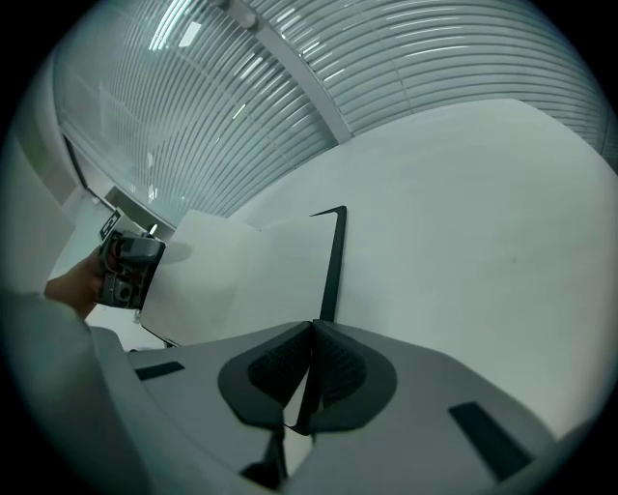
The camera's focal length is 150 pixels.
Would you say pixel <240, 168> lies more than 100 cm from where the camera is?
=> no
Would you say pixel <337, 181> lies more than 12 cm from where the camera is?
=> yes
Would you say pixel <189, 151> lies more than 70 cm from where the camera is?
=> no
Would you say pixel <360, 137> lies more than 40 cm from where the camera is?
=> no
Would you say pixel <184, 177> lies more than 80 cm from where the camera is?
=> no
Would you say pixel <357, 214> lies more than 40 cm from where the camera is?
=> no
